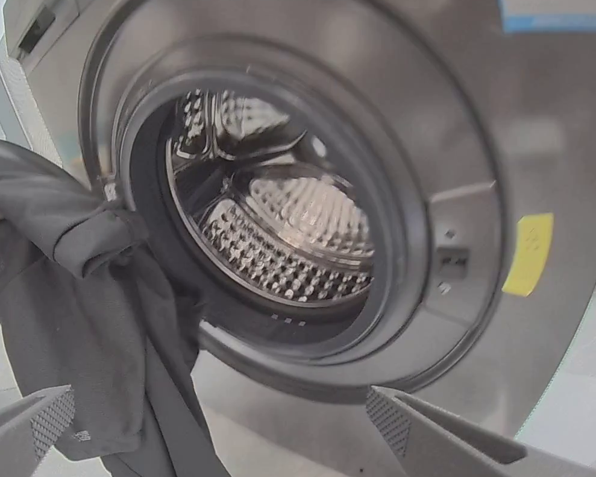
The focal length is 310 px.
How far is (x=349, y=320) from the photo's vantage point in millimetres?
320

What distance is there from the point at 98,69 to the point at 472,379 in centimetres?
44.8

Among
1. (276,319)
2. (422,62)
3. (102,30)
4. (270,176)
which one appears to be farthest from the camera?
(270,176)

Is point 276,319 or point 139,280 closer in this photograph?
point 139,280

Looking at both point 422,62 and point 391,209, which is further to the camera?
point 391,209

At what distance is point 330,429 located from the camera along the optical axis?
0.419 meters

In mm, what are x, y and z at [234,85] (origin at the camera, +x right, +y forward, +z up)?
(-41, 206, 109)

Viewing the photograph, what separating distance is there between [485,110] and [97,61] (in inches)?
12.60

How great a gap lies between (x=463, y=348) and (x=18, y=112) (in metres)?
2.784

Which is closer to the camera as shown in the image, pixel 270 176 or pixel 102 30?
pixel 102 30

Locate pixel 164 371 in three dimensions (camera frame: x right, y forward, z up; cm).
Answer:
(-9.1, 20.0, -9.7)

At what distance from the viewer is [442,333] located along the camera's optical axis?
0.800ft

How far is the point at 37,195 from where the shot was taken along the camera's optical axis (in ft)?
0.493

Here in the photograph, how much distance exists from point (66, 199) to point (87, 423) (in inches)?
6.20

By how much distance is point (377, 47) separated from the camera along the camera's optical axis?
0.158 m

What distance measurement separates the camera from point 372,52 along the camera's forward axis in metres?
0.161

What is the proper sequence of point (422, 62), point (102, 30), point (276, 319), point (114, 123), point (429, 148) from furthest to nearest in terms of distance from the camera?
1. point (276, 319)
2. point (114, 123)
3. point (102, 30)
4. point (429, 148)
5. point (422, 62)

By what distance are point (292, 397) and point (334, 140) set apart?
0.355m

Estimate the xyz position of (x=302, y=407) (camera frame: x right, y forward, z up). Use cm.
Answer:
(1.6, 42.2, -23.9)

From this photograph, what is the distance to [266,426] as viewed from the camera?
1.705 feet

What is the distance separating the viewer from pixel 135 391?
0.591 ft

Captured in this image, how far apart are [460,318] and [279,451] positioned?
485 millimetres

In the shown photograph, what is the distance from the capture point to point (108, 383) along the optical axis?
6.83 inches
